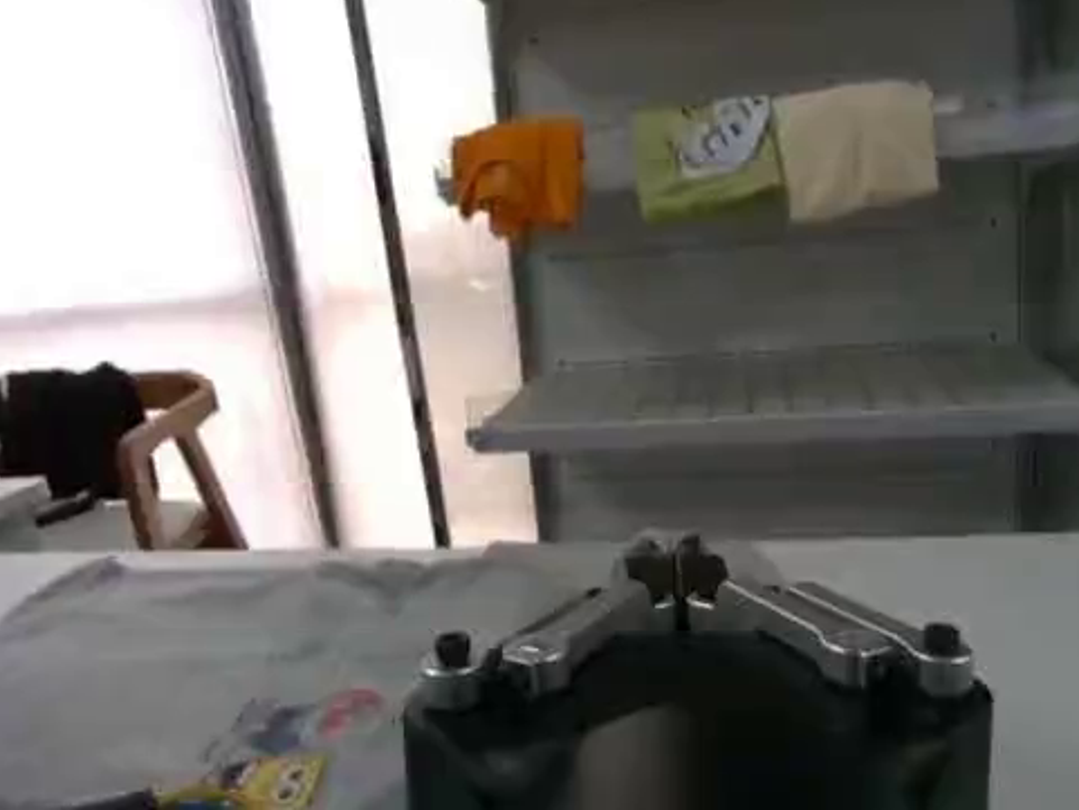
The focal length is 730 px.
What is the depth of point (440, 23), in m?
1.529
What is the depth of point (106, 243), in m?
1.838
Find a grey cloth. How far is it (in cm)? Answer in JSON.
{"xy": [149, 676], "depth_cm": 40.8}
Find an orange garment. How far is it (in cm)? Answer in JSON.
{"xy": [519, 160], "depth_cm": 96.5}
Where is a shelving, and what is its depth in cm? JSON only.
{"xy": [837, 393], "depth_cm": 108.9}
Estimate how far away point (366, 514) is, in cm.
190.4
